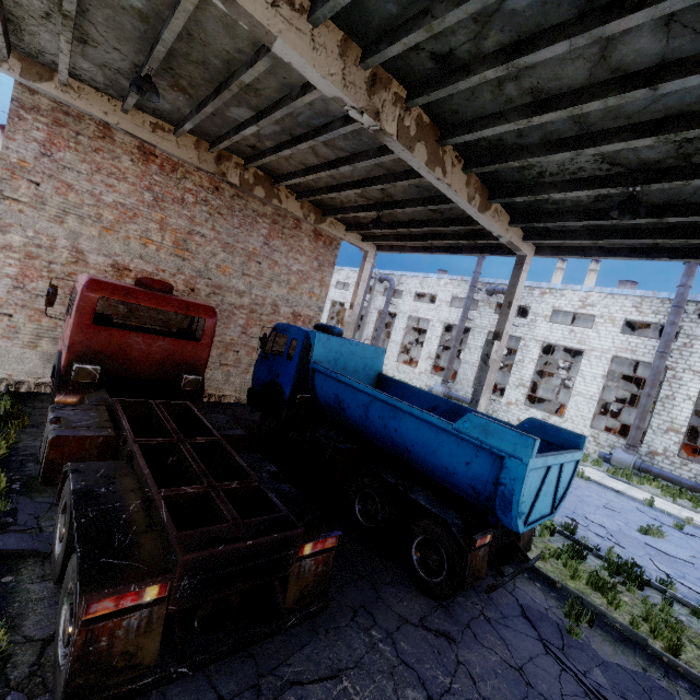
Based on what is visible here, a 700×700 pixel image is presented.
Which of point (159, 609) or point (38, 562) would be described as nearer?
point (159, 609)

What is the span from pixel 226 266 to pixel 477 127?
30.2ft

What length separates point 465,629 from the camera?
5547mm

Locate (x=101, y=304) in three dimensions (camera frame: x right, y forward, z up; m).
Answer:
(-7.44, 10.46, 1.36)

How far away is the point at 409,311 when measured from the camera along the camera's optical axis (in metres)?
36.8

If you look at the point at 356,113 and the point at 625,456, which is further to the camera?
the point at 625,456

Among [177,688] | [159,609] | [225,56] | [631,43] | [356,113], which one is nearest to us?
[159,609]

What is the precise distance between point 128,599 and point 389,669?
137 inches

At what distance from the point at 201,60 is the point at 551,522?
1422 cm

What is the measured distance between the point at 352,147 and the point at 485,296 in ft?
82.3

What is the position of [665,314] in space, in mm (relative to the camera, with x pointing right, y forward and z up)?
(19722, 21875, 2222)

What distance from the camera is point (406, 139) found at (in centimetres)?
649

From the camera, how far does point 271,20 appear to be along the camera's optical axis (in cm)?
458

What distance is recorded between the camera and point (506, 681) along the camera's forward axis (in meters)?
4.82

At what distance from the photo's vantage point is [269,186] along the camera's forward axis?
12.1 m

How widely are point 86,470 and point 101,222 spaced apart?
332 inches

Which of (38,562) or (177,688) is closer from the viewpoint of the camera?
(177,688)

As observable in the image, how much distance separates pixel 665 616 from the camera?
6.87 m

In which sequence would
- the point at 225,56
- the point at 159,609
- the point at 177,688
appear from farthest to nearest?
the point at 225,56 > the point at 177,688 > the point at 159,609

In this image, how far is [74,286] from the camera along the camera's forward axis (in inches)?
318

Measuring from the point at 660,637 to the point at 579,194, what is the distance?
340 inches

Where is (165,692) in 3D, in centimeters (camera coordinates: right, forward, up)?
(-190, 361, -354)

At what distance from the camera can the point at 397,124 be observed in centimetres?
628
